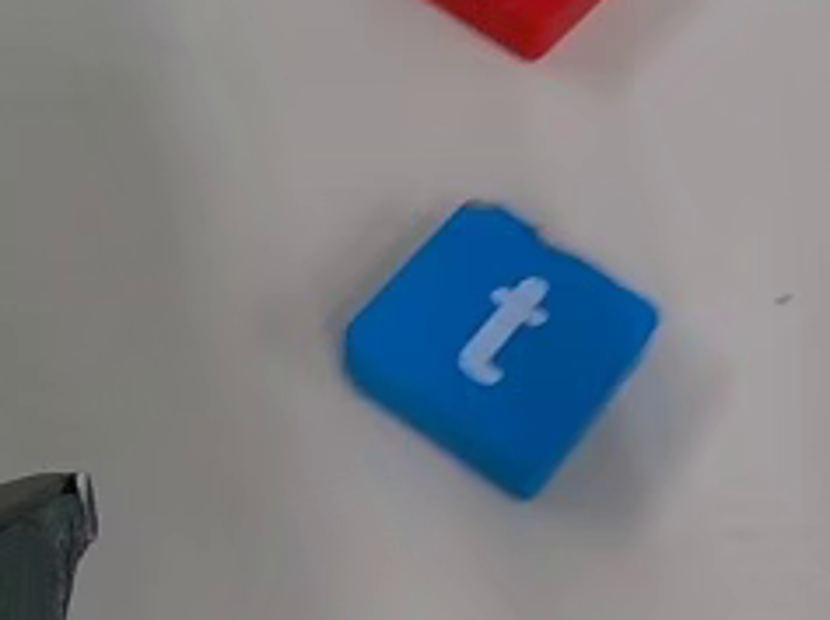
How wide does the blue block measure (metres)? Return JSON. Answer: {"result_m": 0.032}
